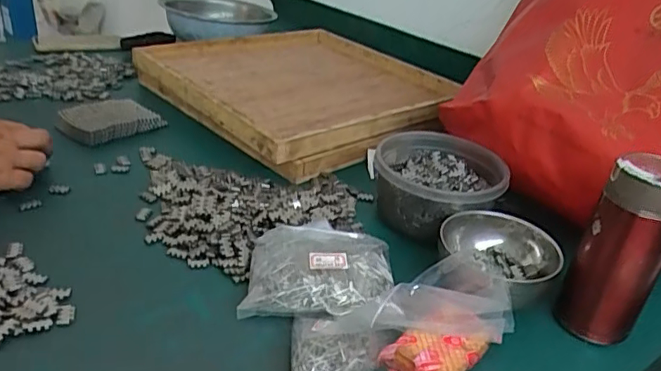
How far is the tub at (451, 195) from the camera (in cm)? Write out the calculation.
Edge pixels: (376, 185), (509, 185)
Real span ≈ 15.1 cm
Apparent span = 509 - 376 = 133 px
Focal length ≈ 550 px
Depth = focal length × real span / apparent span = 550 × 15.1 / 133 = 62.4 cm
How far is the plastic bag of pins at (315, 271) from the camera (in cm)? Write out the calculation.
Edge pixels: (249, 273), (391, 267)
Real span ≈ 13.0 cm
Apparent span = √((391 - 249)² + (273 - 267)²) = 142 px
Depth = focal length × real span / apparent span = 550 × 13.0 / 142 = 50.4 cm
